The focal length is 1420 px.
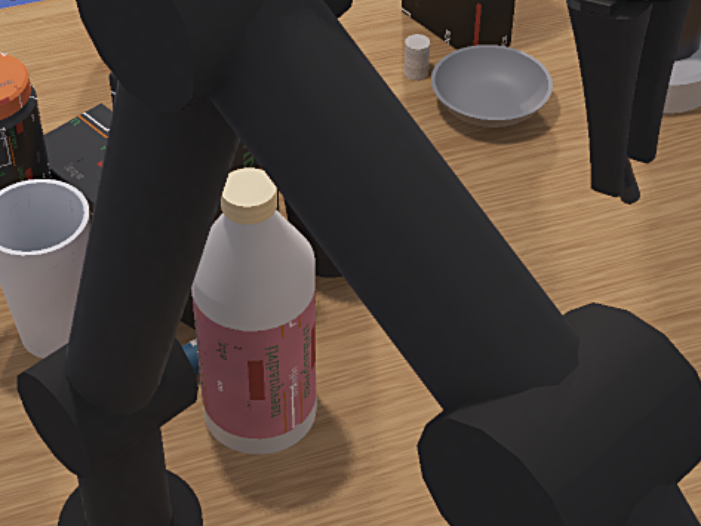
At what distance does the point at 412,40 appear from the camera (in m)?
1.09

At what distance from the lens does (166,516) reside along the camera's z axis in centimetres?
76.7

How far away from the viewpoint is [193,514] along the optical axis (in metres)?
0.78

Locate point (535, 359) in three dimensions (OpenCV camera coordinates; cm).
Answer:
(5.3, 2.8, 41.7)

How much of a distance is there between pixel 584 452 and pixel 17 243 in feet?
1.83

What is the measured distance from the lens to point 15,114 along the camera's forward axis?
907 millimetres

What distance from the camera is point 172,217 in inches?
20.39

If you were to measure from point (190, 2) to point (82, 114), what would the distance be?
2.138 feet

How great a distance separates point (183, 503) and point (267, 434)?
76 millimetres

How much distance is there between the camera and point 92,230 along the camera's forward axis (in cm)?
55.8

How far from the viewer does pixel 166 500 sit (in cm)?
76.3

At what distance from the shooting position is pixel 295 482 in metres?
0.84

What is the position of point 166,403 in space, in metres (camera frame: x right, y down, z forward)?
(-0.089, 0.068, 0.691)

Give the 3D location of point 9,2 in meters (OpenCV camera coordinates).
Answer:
(-0.671, -0.513, 2.753)

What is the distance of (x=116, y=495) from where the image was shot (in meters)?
0.73
